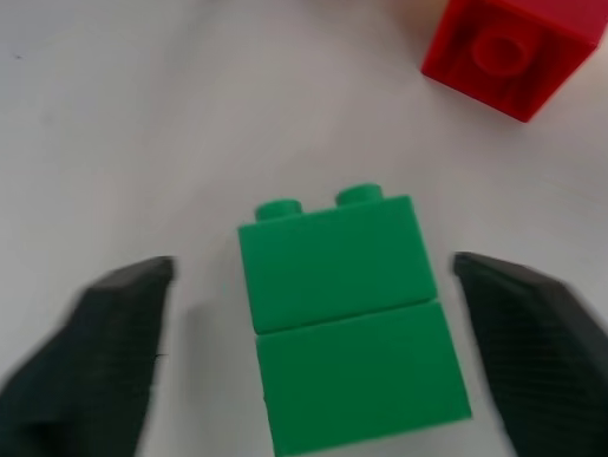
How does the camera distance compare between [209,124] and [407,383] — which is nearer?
[407,383]

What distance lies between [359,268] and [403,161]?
0.141 feet

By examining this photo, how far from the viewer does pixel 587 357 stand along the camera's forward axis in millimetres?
65

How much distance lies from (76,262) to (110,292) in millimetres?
47

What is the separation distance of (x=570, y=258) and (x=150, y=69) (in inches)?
4.71

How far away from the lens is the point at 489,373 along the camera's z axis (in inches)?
3.46

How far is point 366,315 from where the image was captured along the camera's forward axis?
0.280 feet

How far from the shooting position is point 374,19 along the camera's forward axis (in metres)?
0.13

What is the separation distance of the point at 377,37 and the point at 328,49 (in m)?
0.01

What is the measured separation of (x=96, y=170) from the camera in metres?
0.12

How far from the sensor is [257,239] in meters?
0.09

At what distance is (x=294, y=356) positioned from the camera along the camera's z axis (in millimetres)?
84

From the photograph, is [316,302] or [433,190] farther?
[433,190]

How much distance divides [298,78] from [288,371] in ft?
0.26

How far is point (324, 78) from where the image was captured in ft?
0.42

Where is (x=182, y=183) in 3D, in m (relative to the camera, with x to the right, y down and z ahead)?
(-0.031, -0.012, 0.119)

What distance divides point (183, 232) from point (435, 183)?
6.4cm

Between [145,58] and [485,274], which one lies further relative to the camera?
[145,58]

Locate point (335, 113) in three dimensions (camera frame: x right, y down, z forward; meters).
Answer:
(0.008, -0.030, 0.124)

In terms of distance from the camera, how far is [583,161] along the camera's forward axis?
119mm

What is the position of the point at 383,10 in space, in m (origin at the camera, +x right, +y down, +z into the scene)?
(0.022, -0.062, 0.132)
